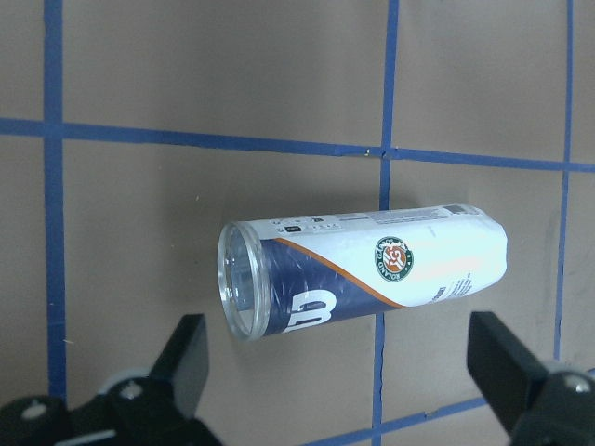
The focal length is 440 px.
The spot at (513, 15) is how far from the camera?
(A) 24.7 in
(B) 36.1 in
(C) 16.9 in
(C)
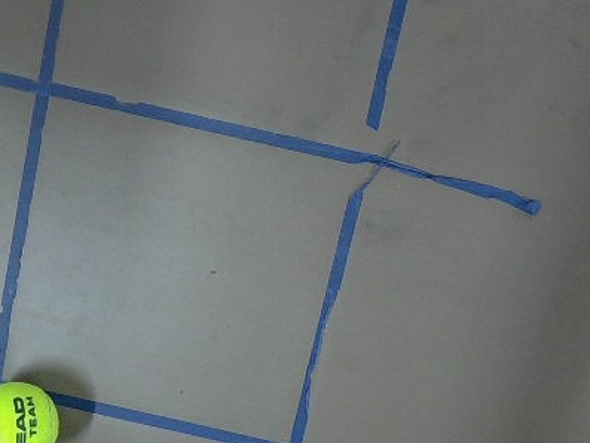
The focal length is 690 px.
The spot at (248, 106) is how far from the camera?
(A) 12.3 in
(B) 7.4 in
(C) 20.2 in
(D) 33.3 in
(C)
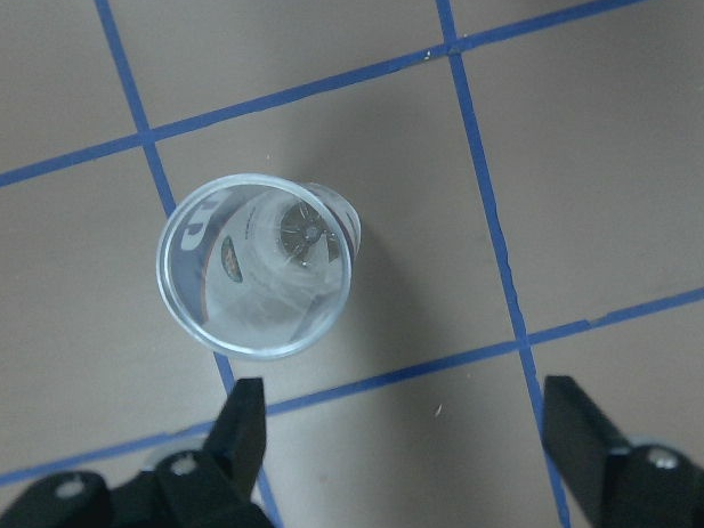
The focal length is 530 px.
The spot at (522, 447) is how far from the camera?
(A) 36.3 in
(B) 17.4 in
(B)
